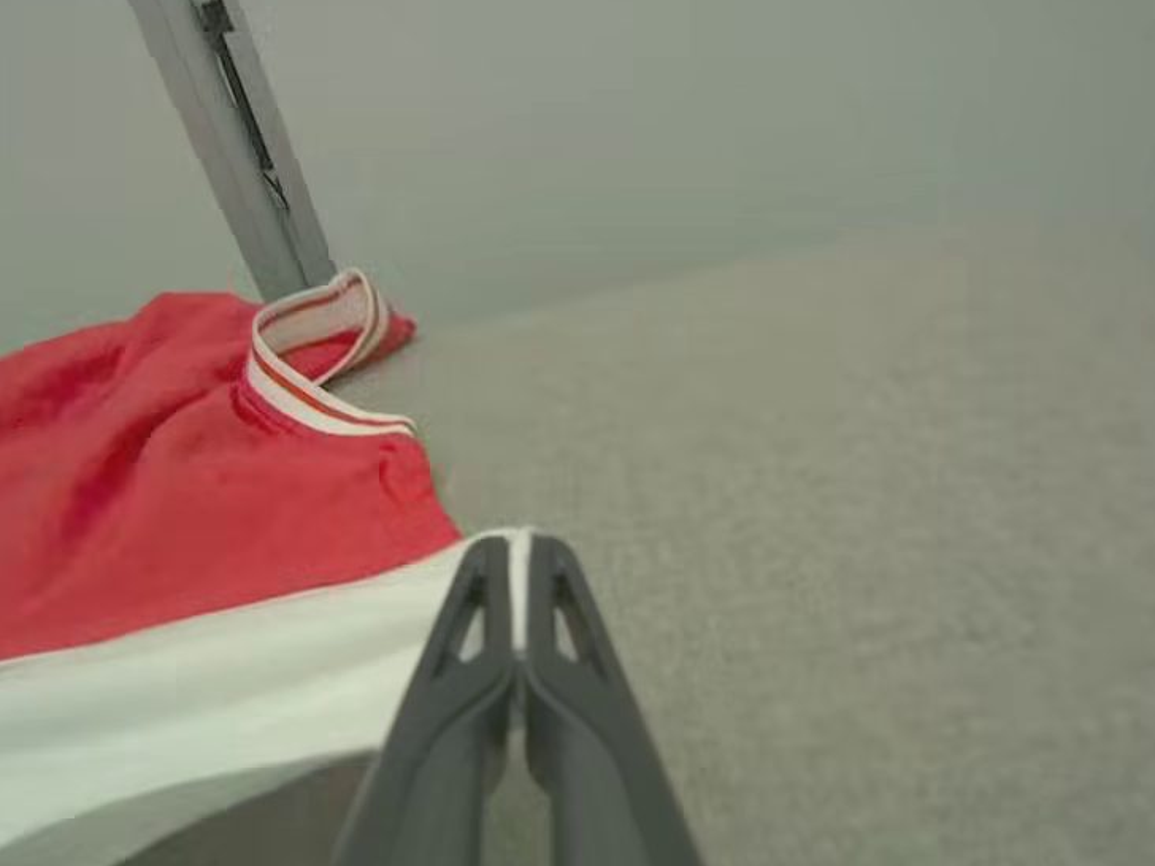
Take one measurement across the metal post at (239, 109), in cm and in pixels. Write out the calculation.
Physical size ≈ 6.6 cm
Edges: (187, 131), (273, 96)
Apparent size = √((273 − 187)² + (131 − 96)²) = 93 px
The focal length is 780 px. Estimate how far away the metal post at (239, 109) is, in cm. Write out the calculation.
Depth = focal length × physical size / apparent size = 780 × 6.6 / 93 = 55.4 cm
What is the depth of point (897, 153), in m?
0.569
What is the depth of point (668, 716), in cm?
16.0
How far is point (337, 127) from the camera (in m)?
0.553
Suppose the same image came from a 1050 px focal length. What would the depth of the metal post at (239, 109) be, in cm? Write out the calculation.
Depth = focal length × physical size / apparent size = 1050 × 6.6 / 93 = 74.5 cm
